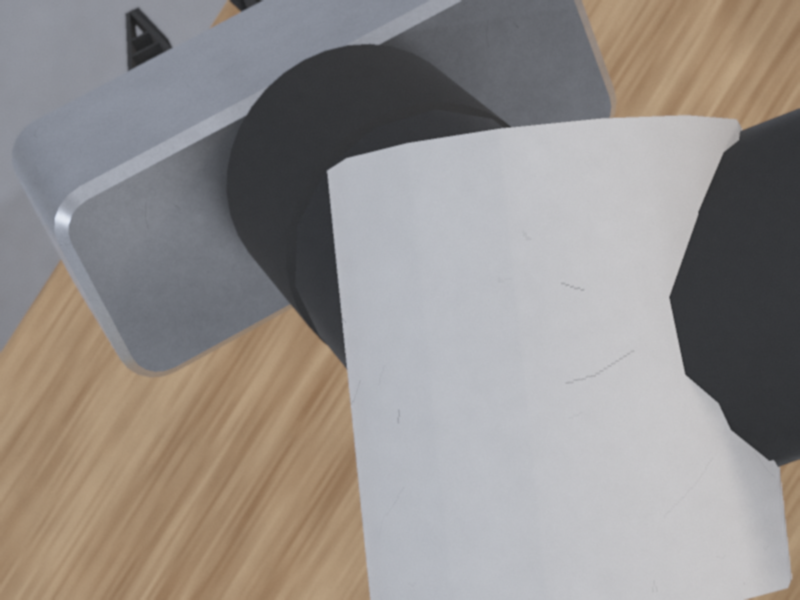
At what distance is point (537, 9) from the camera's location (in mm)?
530

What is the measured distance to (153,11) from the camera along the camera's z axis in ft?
5.264

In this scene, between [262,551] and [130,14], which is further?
[262,551]

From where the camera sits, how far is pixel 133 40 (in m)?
0.640

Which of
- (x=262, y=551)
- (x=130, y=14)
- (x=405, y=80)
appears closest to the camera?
(x=405, y=80)

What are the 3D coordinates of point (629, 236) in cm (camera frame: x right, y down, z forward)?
(4.0, -1.1, 38.7)

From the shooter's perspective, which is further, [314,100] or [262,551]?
[262,551]

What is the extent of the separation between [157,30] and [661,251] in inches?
11.22

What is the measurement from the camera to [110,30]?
5.262 ft

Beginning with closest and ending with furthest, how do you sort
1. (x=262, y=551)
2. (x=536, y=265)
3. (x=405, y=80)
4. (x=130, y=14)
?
(x=536, y=265) < (x=405, y=80) < (x=130, y=14) < (x=262, y=551)

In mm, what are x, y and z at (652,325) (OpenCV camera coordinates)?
(44, 4, 388)

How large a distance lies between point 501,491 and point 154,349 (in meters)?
0.163

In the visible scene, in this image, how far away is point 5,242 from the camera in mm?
1597

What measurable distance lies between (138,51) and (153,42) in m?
0.013

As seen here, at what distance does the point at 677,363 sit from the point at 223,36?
0.660 feet

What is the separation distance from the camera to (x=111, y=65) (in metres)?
1.603

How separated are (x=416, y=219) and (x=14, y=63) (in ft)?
4.108

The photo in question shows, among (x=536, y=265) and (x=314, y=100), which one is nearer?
(x=536, y=265)

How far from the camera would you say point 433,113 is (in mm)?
470

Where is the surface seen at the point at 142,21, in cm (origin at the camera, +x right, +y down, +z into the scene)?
(-7.6, -8.2, 64.9)

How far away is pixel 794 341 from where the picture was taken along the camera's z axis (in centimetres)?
38.7

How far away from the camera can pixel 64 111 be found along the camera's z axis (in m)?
0.548
